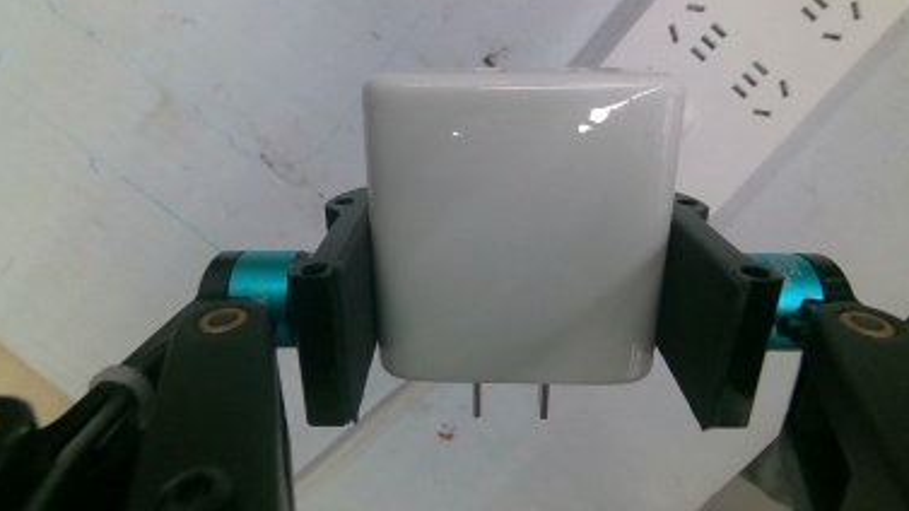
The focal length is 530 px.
How wide is the glossy white square plug adapter at (522, 162) where the fingers would close on it? 5.0 centimetres
Tell me the distance from the viewpoint to the glossy white square plug adapter at (522, 162). 8.4 centimetres
